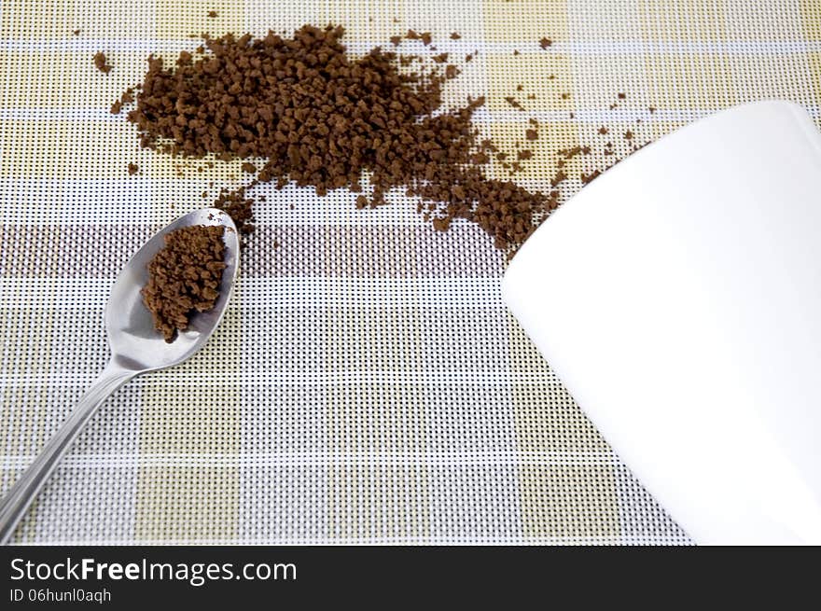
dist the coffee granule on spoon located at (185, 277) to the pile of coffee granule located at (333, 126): 56 millimetres.
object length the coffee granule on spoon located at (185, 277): 30 millimetres.
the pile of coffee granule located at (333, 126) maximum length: 115 millimetres.
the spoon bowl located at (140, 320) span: 47 millimetres.
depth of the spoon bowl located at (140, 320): 279 millimetres.
